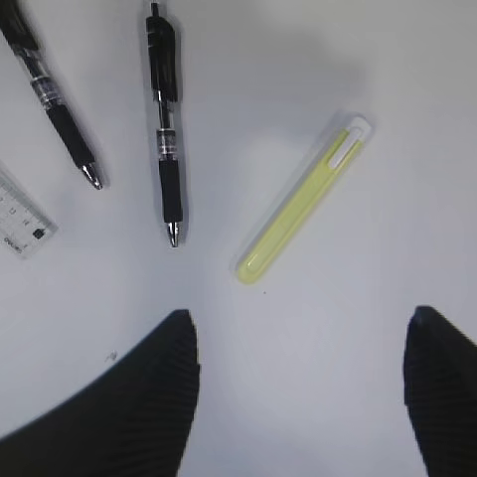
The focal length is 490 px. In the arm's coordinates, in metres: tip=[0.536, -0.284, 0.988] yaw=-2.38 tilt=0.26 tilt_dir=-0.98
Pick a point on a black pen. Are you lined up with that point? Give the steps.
Black pen: at (14, 25)
Going straight down, the gripper lands at: (280, 208)
Gap right in the picture ≈ -0.155 m
Gap up in the picture ≈ 0.110 m
Picture right, in the arm's axes = (cos(yaw), sin(yaw)) = (cos(-2.38), sin(-2.38)) = (-0.724, -0.690)
Picture up, in the arm's axes = (-sin(yaw), cos(yaw)) = (0.690, -0.724)
Move = gap right × picture right + gap up × picture up = -0.155 × (-0.724, -0.690) + 0.110 × (0.690, -0.724) = (0.188, 0.027) m
Goal = tip + move = (0.536, -0.284) + (0.188, 0.027) = (0.724, -0.257) m
Length of the move = √(0.188² + 0.027²) = 0.190 m
Lined up (within 0.02 m)? 0.190 ≥ 0.02, so no
